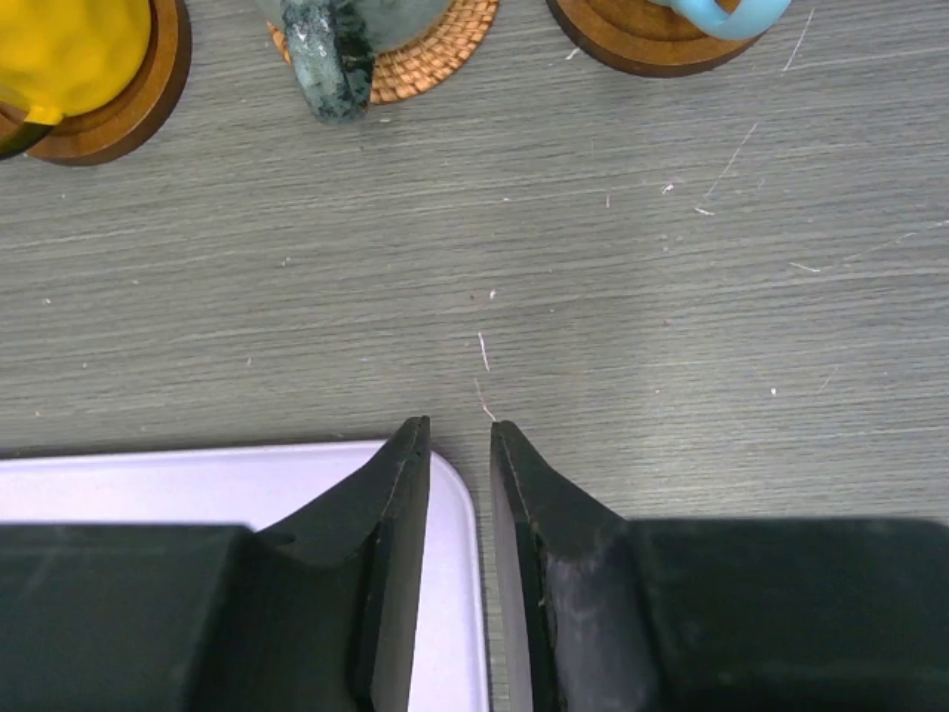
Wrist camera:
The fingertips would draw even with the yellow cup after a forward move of 152mm.
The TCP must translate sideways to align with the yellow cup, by 150mm to the left.
